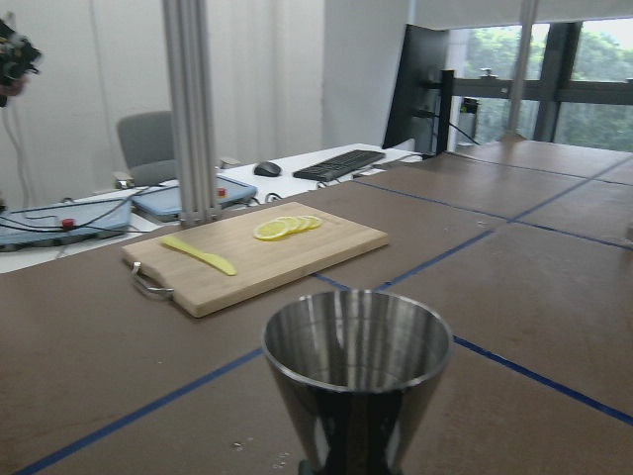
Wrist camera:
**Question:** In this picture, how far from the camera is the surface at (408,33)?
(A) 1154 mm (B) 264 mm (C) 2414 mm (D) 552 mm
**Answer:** A

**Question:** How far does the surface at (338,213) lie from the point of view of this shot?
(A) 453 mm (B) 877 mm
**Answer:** B

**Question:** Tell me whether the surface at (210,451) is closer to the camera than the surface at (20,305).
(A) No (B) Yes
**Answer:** B

